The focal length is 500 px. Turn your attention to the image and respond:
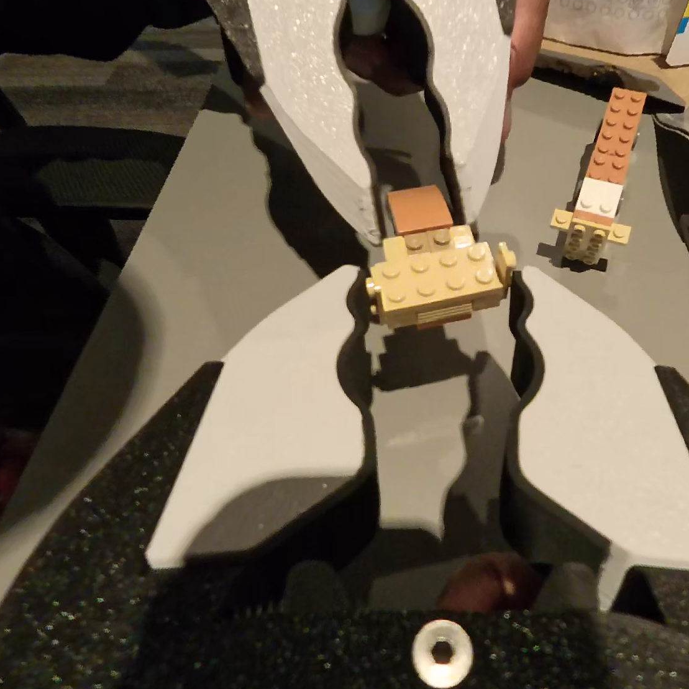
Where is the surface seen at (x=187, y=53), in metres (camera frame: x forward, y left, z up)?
(1.904, 0.548, 1.075)

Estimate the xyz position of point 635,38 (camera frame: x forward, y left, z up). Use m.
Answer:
(0.280, -0.188, 0.199)

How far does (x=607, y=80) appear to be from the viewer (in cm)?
26.5

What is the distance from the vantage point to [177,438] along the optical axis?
8.5 centimetres

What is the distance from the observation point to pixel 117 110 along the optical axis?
1.713 meters

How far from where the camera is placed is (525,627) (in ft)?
0.168

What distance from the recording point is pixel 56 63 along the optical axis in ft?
6.363

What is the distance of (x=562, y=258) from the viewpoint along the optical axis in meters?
0.215

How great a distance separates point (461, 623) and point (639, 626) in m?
0.019

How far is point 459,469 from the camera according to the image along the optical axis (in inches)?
6.87

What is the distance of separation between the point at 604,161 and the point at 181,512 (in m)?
0.206

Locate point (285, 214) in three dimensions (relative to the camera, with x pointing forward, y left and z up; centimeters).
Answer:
(26.0, 2.7, 6.7)

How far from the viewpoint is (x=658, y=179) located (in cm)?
23.1

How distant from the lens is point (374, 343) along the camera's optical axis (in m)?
0.209

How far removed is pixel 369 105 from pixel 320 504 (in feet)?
0.945

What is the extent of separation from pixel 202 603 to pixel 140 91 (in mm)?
2018
